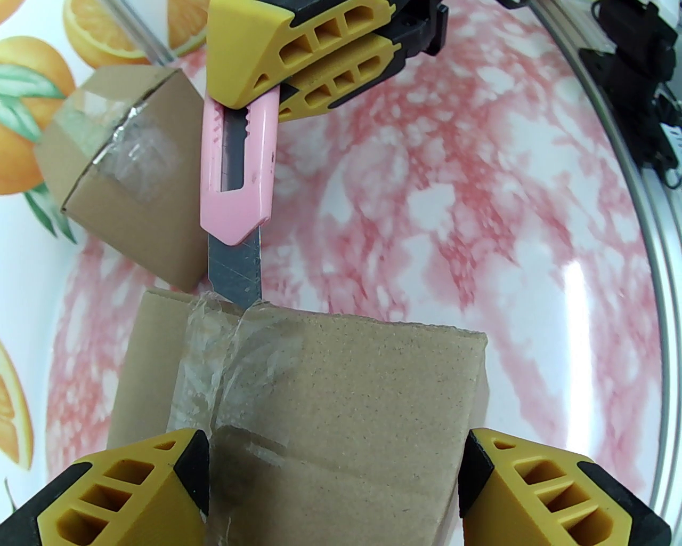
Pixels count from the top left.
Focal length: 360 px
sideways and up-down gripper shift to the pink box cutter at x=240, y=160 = 22 mm to the left; 66 mm up.
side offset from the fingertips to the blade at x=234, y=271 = 23 mm to the left.
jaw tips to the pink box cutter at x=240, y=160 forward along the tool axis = 53 mm.
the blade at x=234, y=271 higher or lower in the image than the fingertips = Higher.
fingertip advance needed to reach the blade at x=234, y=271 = 37 mm.
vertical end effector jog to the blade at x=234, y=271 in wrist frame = 34 mm up.
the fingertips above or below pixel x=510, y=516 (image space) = Above.
